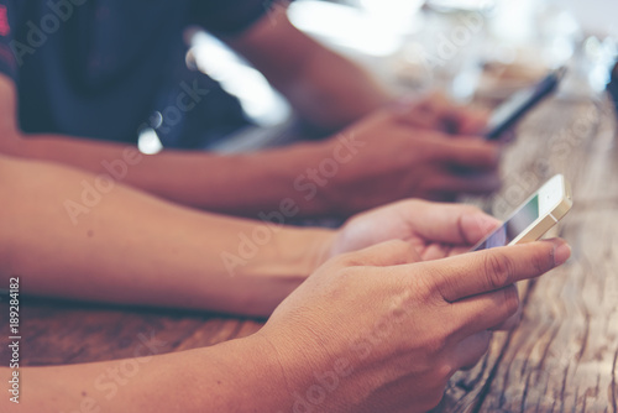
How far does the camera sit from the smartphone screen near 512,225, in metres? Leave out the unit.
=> 0.512
